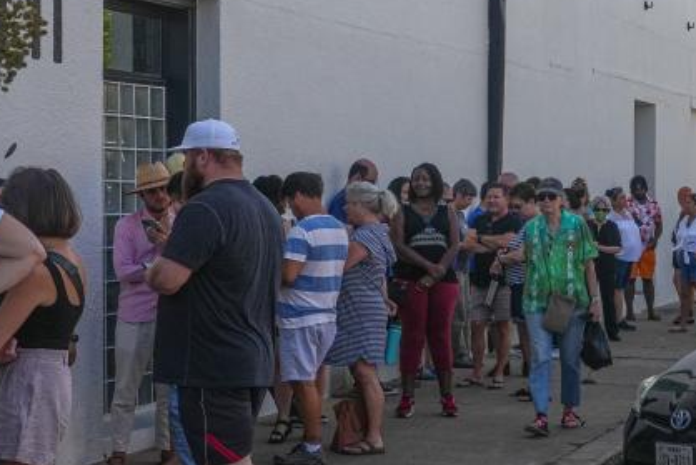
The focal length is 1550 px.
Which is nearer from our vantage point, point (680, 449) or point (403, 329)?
point (680, 449)

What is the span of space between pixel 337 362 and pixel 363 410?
332mm

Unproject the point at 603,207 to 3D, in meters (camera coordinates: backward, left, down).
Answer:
(-15.07, -2.50, -0.25)

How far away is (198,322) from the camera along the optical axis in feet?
19.5

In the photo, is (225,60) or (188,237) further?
(225,60)

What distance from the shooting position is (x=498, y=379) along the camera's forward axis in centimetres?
1276

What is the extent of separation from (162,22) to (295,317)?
2515 millimetres

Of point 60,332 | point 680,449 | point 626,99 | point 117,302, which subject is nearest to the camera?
point 60,332

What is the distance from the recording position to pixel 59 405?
5286 mm

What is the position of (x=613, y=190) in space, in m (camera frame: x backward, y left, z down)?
(-16.14, -2.79, -0.44)

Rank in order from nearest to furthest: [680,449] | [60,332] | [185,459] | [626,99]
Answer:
1. [60,332]
2. [185,459]
3. [680,449]
4. [626,99]

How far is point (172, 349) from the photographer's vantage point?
5983 millimetres

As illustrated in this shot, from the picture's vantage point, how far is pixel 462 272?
12.9m

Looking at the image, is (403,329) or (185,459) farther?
(403,329)

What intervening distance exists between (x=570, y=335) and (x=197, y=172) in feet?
14.8

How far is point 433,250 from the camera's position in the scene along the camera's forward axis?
10.7m

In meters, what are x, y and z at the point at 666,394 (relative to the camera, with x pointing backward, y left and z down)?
(-8.27, -1.72, 0.87)

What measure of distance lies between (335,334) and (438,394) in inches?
128

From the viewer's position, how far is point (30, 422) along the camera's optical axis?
5.17 metres

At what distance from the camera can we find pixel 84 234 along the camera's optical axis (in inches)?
349

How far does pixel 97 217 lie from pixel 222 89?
150 cm

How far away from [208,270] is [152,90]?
425 cm

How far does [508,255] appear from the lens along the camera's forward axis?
11533 mm
